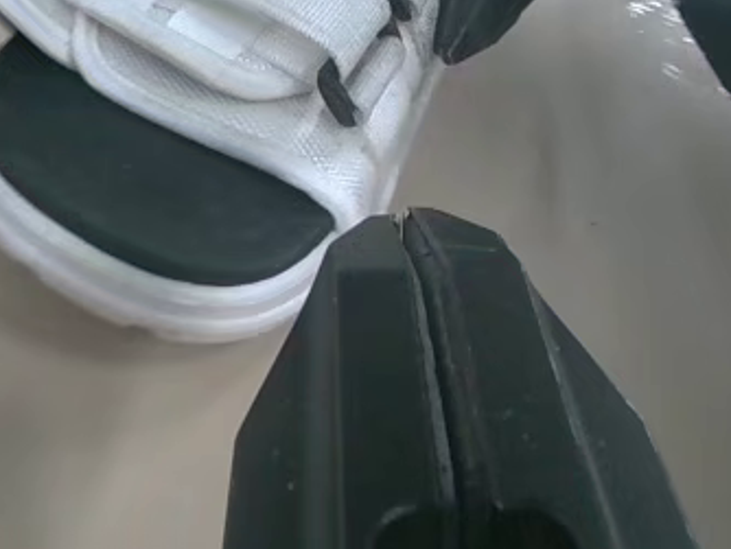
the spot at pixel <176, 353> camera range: 17 centimetres.
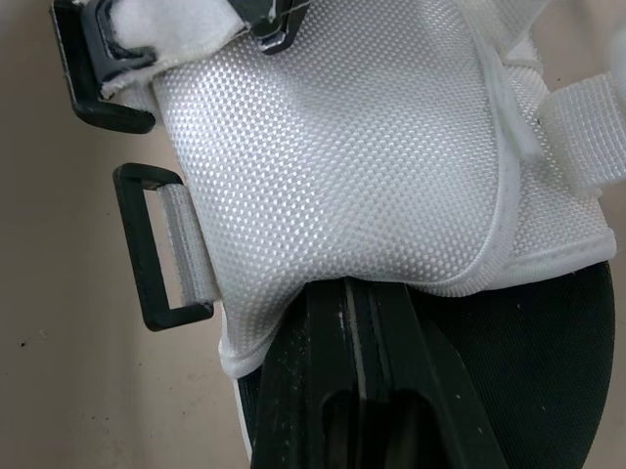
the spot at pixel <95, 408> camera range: 10 centimetres.
